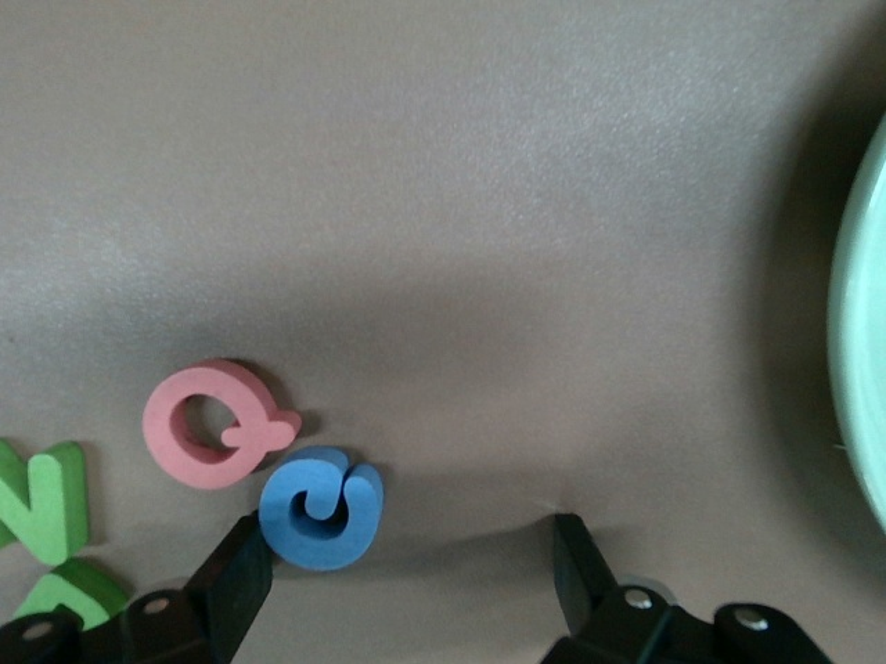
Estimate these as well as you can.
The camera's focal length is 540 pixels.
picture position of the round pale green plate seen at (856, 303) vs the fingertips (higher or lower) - higher
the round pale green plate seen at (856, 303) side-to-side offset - right 9.2 centimeters
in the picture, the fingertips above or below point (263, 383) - below
